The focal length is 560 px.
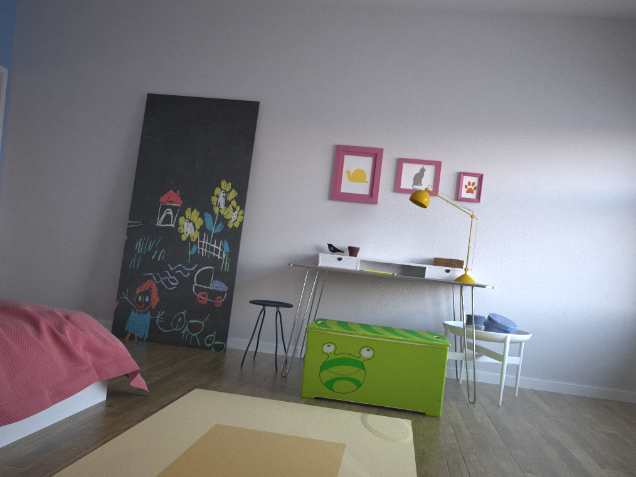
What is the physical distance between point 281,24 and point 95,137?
5.98 feet

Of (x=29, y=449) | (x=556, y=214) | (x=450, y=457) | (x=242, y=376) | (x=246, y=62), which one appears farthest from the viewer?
(x=246, y=62)

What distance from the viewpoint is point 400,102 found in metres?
4.42

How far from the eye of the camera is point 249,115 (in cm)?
453

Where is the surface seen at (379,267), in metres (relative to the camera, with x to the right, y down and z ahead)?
(0.48, 0.23, 4.35)

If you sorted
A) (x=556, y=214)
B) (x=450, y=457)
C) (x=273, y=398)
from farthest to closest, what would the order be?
(x=556, y=214), (x=273, y=398), (x=450, y=457)

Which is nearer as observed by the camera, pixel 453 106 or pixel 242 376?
pixel 242 376

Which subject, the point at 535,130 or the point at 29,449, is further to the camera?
the point at 535,130

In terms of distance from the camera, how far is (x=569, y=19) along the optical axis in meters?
4.27

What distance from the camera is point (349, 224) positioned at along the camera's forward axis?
14.5 feet

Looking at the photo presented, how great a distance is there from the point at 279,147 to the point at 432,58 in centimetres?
138

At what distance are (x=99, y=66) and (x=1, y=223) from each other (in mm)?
1603

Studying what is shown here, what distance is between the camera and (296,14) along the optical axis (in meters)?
4.57

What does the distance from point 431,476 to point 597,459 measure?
101cm

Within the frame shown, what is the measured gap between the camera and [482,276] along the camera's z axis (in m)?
4.26

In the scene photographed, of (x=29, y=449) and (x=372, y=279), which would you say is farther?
(x=372, y=279)

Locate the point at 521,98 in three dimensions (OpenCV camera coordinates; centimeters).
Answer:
(155, -106, 429)

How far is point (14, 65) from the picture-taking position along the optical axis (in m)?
4.89

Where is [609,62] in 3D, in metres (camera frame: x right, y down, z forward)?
(2.17, -1.31, 4.22)

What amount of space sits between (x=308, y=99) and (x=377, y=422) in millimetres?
2700

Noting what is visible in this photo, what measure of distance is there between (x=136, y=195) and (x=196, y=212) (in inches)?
21.0

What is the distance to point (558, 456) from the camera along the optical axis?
258cm

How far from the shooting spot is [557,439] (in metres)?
2.86
